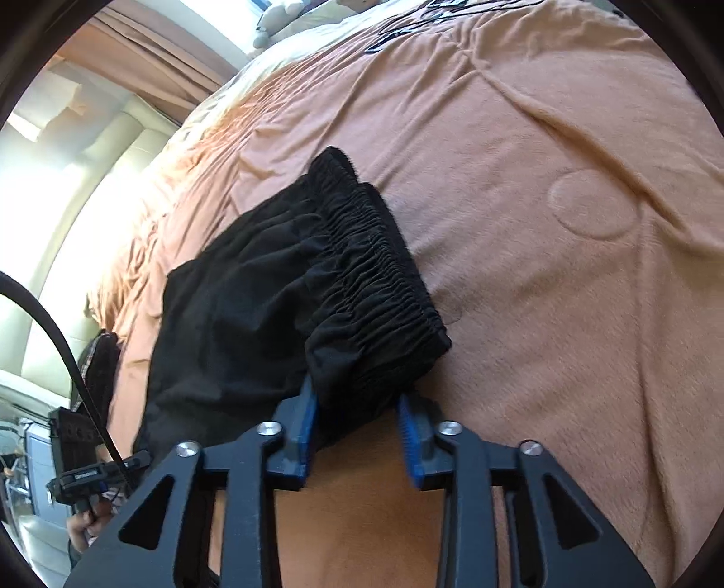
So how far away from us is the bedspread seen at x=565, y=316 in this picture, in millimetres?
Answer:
103 millimetres.
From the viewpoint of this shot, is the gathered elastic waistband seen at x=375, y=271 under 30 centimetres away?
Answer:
Yes.
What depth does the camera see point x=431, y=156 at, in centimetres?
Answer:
17.2 centimetres.
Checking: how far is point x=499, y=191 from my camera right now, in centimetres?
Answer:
13.5 centimetres.
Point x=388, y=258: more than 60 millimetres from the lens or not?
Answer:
Yes.
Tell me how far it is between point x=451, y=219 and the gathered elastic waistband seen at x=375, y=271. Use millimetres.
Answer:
63 millimetres.
